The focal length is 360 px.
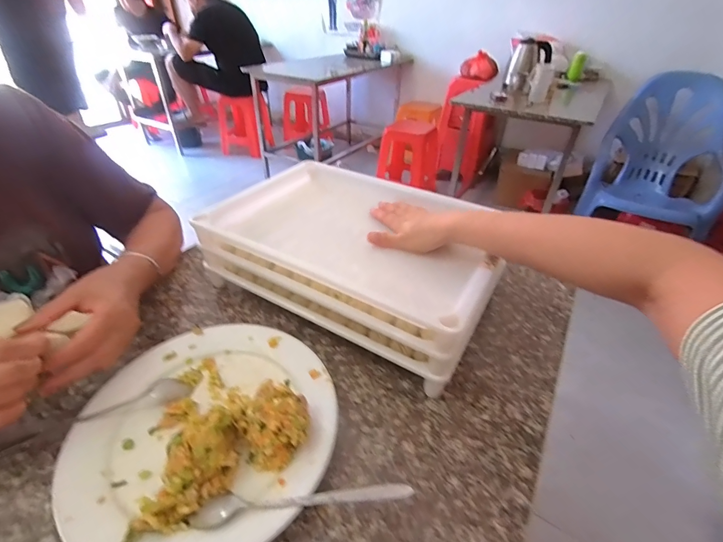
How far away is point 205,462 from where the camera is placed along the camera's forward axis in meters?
0.303

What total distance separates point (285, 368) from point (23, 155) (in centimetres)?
43.7

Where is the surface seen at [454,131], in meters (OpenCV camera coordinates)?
(0.600, -0.902, 2.304)

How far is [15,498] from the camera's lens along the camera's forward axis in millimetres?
319

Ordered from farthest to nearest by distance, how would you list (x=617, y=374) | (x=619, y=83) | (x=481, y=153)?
(x=481, y=153) → (x=619, y=83) → (x=617, y=374)

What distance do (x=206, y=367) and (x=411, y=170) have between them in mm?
2096

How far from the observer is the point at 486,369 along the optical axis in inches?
17.28

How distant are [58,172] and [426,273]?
0.525m

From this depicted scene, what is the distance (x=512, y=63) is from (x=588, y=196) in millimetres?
841

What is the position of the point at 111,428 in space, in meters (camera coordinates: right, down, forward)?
(-0.246, 0.155, 0.351)

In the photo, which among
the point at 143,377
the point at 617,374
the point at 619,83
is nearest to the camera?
the point at 143,377

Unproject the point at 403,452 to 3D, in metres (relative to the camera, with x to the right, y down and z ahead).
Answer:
(0.041, 0.181, 0.358)

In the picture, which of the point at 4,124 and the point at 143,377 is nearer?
the point at 143,377

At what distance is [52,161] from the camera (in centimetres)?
48.8

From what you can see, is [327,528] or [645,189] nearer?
[327,528]

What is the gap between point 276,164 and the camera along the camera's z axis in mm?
2439

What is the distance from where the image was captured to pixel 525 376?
0.431 m

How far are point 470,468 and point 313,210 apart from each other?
0.409 metres

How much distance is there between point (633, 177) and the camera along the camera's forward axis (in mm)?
1975

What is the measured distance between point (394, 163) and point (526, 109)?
95.1cm

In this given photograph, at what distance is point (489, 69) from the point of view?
2186 mm

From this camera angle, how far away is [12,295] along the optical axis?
1.331ft

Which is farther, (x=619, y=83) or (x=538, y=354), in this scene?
(x=619, y=83)
